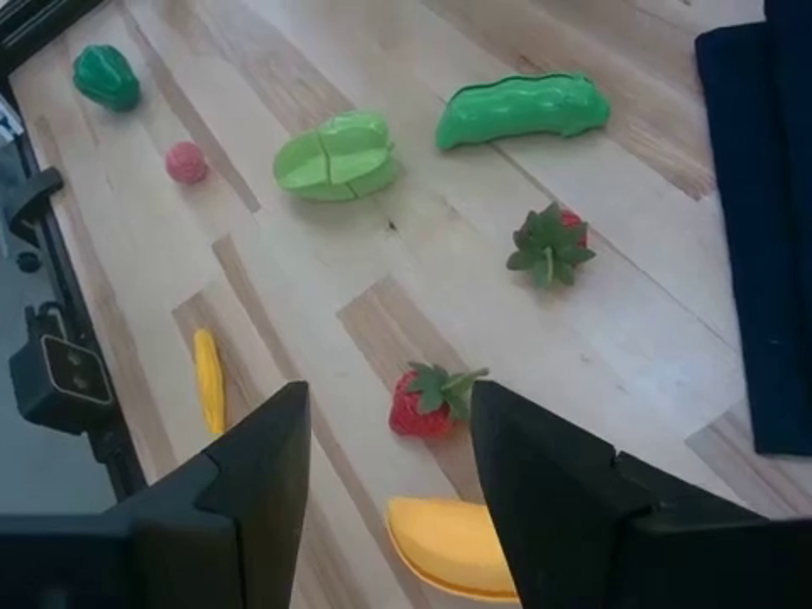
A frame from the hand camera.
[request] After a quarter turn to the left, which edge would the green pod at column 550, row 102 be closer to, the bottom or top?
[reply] top
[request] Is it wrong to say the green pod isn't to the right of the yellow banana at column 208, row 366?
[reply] yes
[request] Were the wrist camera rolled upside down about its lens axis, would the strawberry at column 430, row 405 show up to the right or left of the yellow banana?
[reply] left
